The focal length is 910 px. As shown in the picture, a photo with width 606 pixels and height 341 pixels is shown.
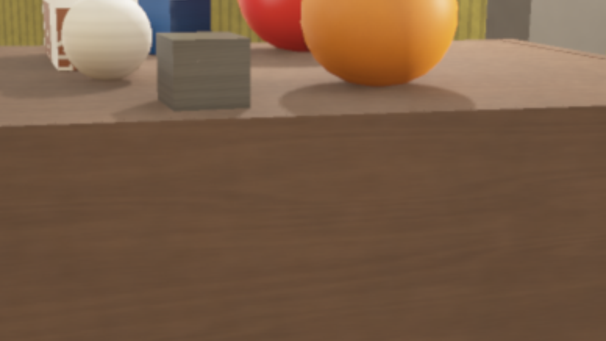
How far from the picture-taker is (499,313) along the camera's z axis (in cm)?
36.8

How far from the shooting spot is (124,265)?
0.321 meters

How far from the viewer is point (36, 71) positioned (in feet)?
1.460

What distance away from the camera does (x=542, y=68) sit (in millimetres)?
485

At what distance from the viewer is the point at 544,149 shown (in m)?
0.357

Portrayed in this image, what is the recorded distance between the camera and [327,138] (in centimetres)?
33.1

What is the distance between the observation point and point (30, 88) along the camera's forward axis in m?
0.387

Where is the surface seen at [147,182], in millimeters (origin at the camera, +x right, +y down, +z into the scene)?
(-55, 4, 317)

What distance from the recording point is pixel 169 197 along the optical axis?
32.0cm

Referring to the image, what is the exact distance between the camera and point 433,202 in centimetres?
34.9
